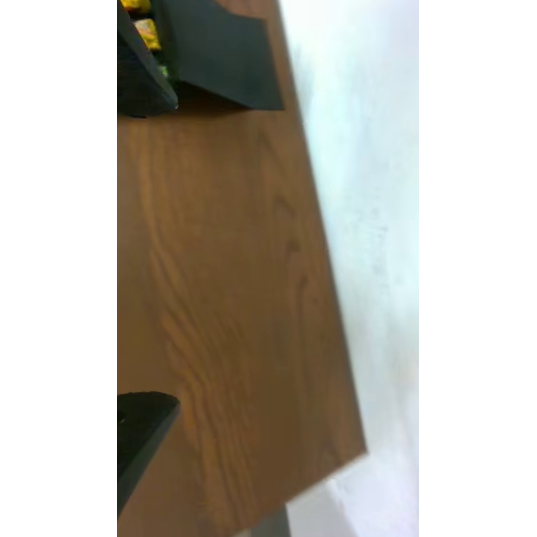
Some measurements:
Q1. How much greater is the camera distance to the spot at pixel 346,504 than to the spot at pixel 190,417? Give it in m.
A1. 0.259 m.

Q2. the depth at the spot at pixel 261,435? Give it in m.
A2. 0.604 m.

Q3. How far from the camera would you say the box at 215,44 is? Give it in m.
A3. 0.569 m.

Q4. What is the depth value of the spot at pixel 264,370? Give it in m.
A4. 0.614 m.

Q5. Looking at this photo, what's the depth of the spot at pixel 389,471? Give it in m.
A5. 0.670 m.

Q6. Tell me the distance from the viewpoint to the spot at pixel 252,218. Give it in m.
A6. 0.624 m.

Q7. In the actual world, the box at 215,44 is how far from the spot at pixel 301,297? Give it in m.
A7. 0.498 m.

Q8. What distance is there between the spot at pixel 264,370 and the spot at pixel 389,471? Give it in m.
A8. 0.335 m.

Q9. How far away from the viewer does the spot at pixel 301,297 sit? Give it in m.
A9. 0.663 m.

